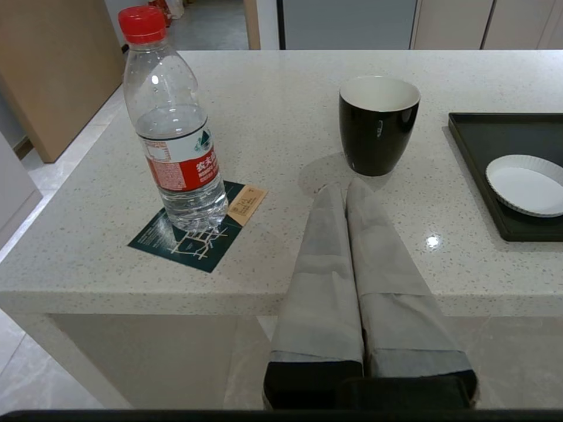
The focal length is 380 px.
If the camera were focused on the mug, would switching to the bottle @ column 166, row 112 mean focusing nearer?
Yes.

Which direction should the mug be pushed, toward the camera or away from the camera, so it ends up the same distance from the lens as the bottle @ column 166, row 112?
Toward the camera.

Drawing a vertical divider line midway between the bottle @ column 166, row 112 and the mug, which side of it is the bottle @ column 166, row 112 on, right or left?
Left.

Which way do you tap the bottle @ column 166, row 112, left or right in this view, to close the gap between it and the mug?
Right.

